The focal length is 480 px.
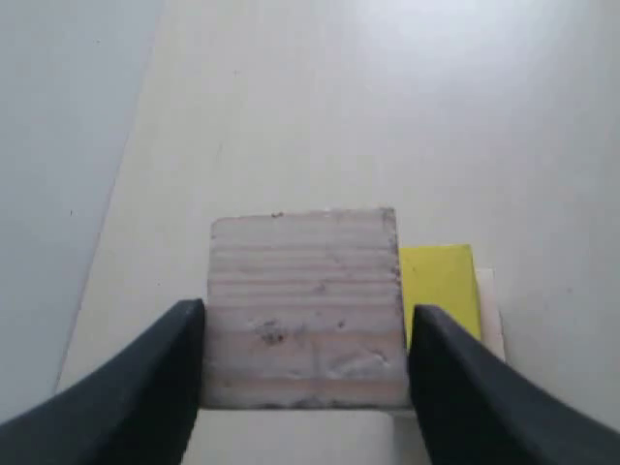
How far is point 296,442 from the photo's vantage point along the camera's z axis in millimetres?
359

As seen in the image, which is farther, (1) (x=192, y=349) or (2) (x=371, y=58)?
(2) (x=371, y=58)

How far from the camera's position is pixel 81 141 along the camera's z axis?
524 millimetres

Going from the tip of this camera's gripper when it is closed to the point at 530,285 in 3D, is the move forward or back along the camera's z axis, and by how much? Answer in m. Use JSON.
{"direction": "forward", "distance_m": 0.230}

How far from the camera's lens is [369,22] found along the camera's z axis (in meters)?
0.536

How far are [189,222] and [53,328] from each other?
0.533 feet

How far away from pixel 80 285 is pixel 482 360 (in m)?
0.498

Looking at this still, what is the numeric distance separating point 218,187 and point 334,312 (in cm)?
40.8

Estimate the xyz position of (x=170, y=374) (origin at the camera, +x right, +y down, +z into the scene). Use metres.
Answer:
(-0.026, 0.031, 0.092)

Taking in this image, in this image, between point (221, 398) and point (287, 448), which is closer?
point (221, 398)

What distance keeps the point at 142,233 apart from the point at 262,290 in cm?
43.0

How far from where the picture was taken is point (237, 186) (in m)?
0.496

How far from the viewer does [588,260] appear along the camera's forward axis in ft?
1.129

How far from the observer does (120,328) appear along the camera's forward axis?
1.531 ft

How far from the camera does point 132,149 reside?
1.921 feet

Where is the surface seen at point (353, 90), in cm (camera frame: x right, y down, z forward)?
(4.7, -12.6, 49.9)

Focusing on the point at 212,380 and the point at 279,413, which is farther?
the point at 279,413

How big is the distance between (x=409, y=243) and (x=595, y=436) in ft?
1.099

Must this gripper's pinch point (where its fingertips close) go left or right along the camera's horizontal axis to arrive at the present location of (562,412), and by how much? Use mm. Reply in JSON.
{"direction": "right", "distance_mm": 37}

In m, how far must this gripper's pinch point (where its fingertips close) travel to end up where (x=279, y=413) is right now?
0.284

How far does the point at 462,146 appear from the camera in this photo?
42.3 cm

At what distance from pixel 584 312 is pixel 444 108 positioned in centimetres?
21.2

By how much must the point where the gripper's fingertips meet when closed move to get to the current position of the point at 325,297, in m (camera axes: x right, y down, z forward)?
(0.002, -0.011, -0.006)

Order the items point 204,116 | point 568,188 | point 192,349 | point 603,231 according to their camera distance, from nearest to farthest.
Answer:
1. point 192,349
2. point 603,231
3. point 568,188
4. point 204,116

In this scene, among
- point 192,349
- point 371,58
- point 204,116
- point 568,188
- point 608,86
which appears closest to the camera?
point 192,349

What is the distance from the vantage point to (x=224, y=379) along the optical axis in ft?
0.366

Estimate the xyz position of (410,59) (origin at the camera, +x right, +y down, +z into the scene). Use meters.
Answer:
(0.104, -0.155, 0.490)
